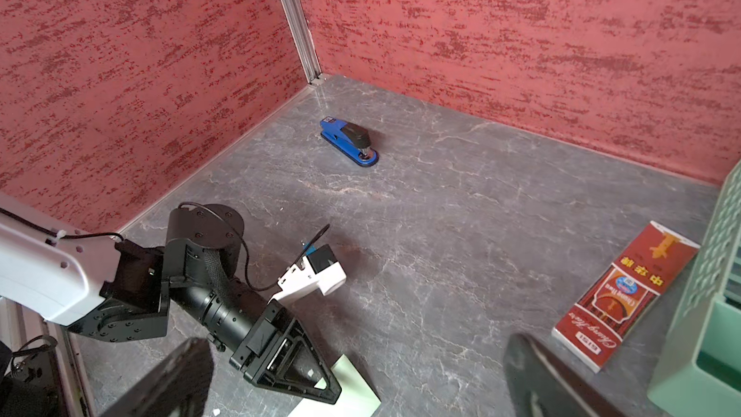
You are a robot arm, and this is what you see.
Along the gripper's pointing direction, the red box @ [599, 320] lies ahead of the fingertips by 6.8 in.
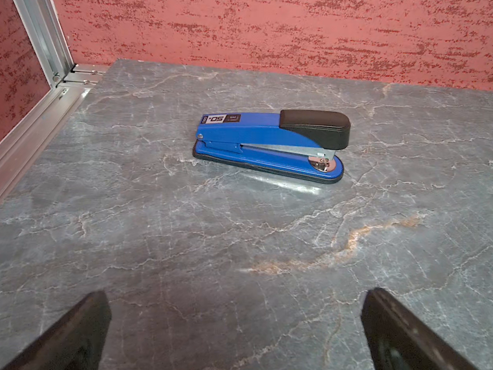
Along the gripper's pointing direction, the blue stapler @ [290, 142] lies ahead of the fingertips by 6.5 in.
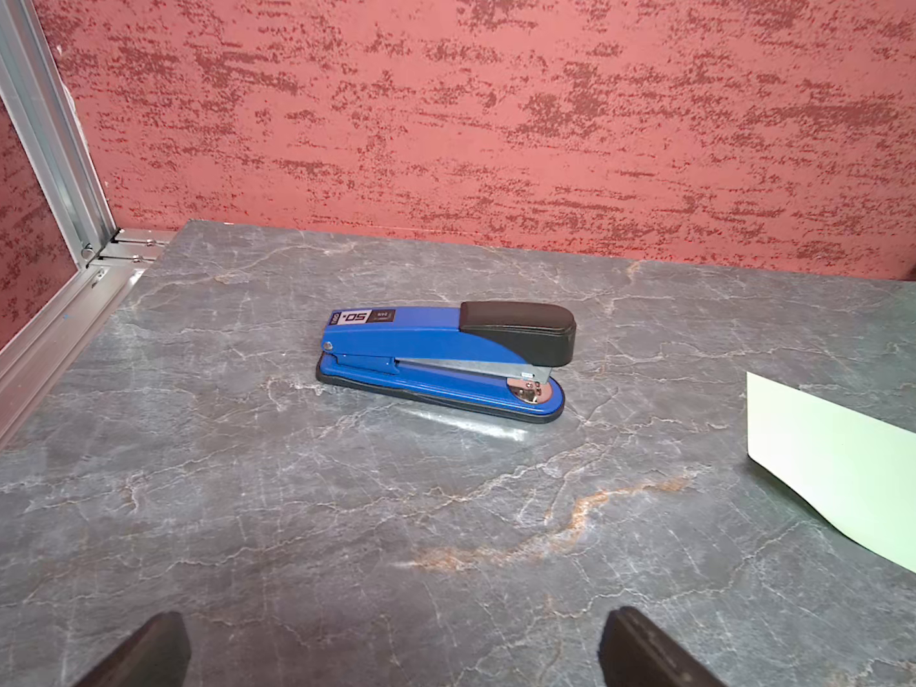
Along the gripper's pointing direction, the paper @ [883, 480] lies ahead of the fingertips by 5.6 in.
